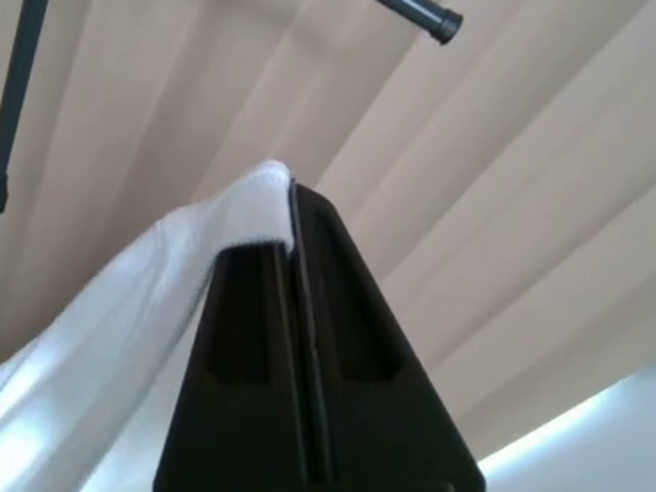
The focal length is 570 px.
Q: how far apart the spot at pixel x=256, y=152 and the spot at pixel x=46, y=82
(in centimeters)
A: 33.0 cm
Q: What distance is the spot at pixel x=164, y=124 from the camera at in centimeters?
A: 85.2 cm
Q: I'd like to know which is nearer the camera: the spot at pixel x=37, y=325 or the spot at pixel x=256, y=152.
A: the spot at pixel x=256, y=152
